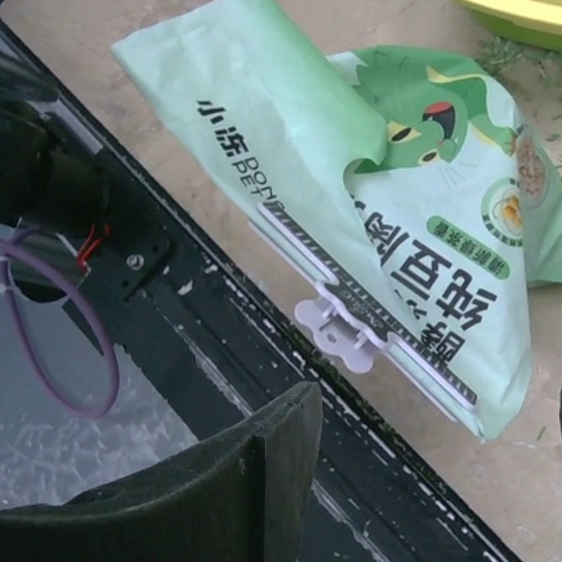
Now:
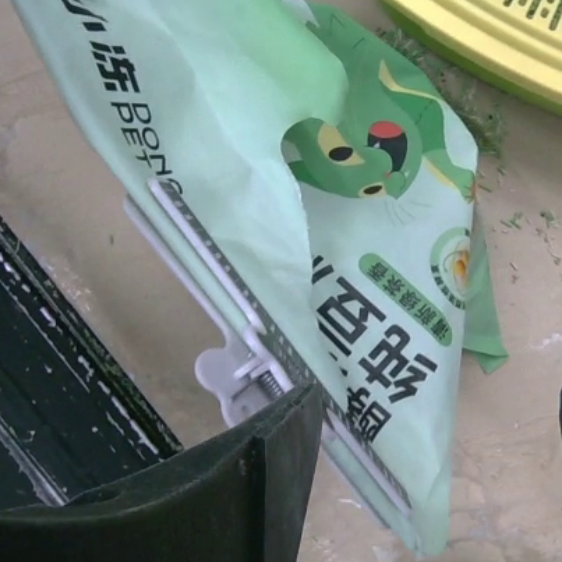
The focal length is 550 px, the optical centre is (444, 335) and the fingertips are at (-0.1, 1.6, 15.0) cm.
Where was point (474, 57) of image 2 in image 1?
[559, 30]
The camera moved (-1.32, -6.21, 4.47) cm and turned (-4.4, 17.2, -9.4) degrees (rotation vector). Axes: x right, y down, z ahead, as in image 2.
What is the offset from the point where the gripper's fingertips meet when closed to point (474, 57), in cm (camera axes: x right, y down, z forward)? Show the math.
In image 1: (559, 30)
Lens distortion: small
With the camera's turn undone = (559, 30) rotated by (4.4, -17.2, 9.4) degrees = (447, -7)
Parallax in y = -7 - 57 = -64 px
Pixels from centre = -7 - 335 = -342 px
Depth = (focal length × move down - pixels from centre × move ahead) / parallax = (550 × (-6.21) - (-342) × 4.47) / (-64) = (-3415.5 - (-1528.74)) / (-64) = -1886.76 / (-64) = 29.5 cm
Right of the camera = (x - centre x) × depth / focal length = (474 - 444) × 29.5 / 550 = 1.6 cm
Down from the camera = (y - centre y) × depth / focal length = (57 - 335) × 29.5 / 550 = -14.9 cm
From the fingertips = (right, down, depth) - fingertips = (1.6, -14.9, 29.5) - (-0.1, 1.6, 15.0) = (1.7, -16.5, 14.5) cm
Would closing now pinch that exact spot? no
